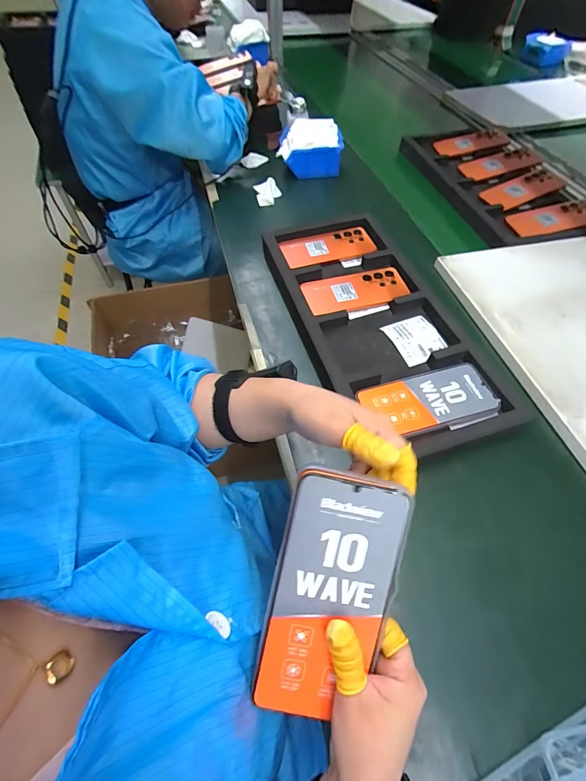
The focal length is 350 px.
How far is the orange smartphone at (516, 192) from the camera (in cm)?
76.6
